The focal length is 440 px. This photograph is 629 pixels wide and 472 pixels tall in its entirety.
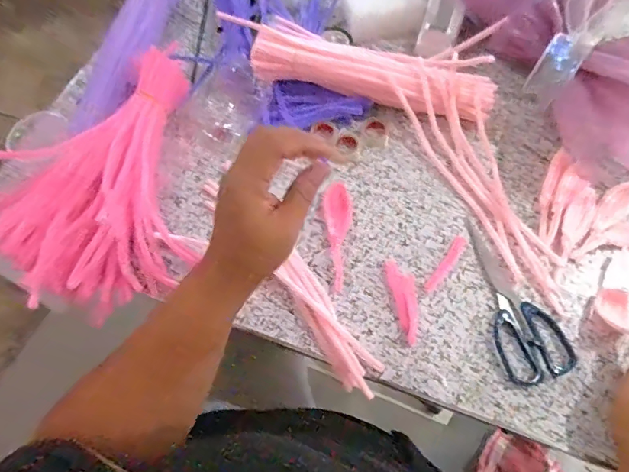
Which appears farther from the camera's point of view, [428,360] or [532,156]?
[532,156]

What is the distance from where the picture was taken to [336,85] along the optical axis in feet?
1.77

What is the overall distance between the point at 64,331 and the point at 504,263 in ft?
1.54

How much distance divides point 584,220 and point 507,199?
0.278ft

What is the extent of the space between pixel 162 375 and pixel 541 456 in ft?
1.51

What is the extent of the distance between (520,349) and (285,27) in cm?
48.7

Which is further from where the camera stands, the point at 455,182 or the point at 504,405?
the point at 455,182

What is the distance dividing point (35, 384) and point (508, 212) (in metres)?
0.55

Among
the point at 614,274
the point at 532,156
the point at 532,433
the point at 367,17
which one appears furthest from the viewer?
the point at 367,17

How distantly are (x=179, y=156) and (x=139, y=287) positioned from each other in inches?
6.47

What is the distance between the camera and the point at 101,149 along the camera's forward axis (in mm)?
508

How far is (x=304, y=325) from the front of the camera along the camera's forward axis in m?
0.46

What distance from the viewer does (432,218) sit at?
498 millimetres

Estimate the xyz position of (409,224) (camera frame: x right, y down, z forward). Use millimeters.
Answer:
(110, -13, 498)

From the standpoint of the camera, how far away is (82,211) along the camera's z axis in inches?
18.97

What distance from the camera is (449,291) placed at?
46.2cm

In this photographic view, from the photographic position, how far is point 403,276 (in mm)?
471

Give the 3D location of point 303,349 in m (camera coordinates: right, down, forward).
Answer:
(-0.011, 0.117, 0.453)

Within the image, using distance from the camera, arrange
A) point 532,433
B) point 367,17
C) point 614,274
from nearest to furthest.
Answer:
point 532,433, point 614,274, point 367,17

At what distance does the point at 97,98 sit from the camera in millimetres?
584

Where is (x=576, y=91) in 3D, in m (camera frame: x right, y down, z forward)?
(0.291, -0.160, 0.468)

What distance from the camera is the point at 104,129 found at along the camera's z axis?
51.6 centimetres
